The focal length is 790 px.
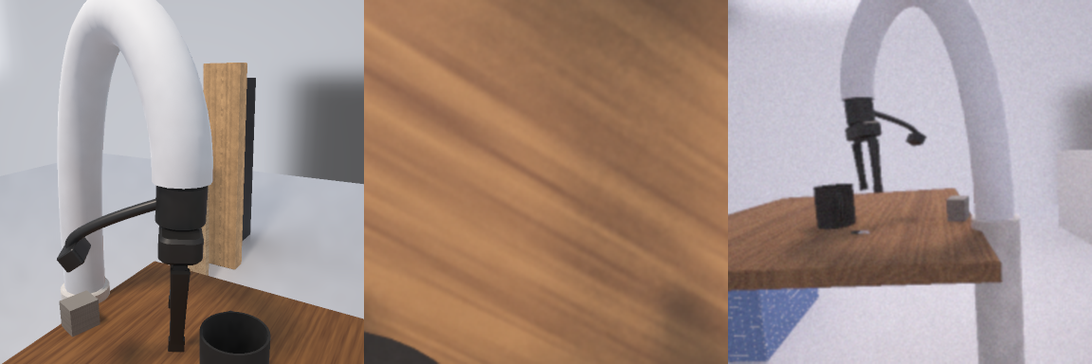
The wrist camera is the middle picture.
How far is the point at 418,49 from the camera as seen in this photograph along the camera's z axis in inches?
7.02

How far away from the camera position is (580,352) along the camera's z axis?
229mm

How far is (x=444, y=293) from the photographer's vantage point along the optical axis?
21.4 centimetres

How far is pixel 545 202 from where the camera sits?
20.2cm

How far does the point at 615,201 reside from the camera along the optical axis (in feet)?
0.669

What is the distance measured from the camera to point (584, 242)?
0.210 metres
